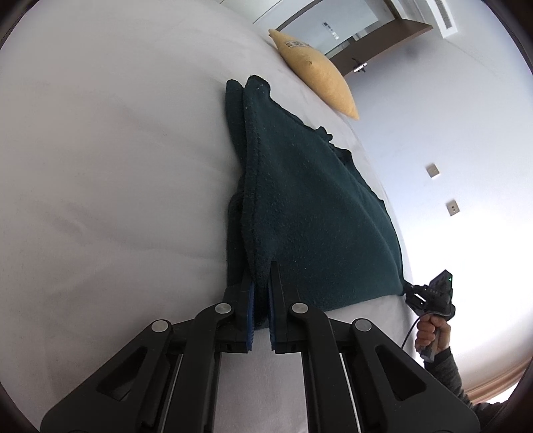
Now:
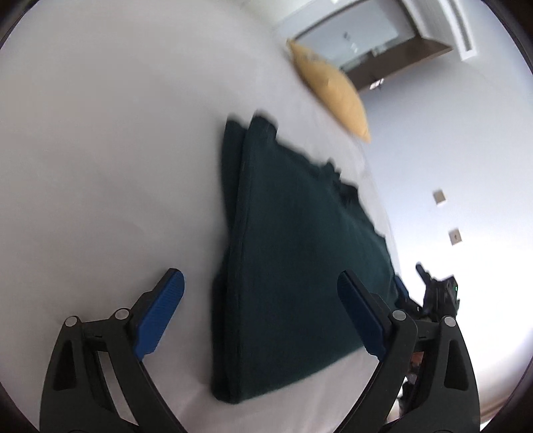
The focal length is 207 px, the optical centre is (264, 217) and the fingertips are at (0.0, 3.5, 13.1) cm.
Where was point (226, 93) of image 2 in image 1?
[220, 67]
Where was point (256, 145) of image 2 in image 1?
[254, 96]
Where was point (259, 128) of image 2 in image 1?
[254, 83]
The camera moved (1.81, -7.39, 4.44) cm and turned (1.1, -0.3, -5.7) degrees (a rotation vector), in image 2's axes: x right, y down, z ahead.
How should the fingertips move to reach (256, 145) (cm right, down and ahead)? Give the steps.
Match in image 1: (254, 96)
Lens distortion: too large to triangulate
Depth ~ 18.9 cm
Right of the camera ~ -0.8 cm
Down from the camera ~ -6.9 cm
Offset = (right, down, depth) - fingertips = (-0.8, -6.9, 18.9) - (0.0, 3.5, 13.1) = (-0.8, -10.4, 5.8) cm
If I closed now, would that point be between the fingertips? no
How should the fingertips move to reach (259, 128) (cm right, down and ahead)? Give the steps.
Match in image 1: (254, 83)
Lens distortion: too large to triangulate
Depth ~ 20.5 cm
Right of the camera ~ -0.6 cm
Down from the camera ~ -9.4 cm
Offset = (right, down, depth) - fingertips = (-0.6, -9.4, 20.5) - (0.0, 3.5, 13.1) = (-0.6, -12.9, 7.4) cm
If I closed now, would that point be between the fingertips? no
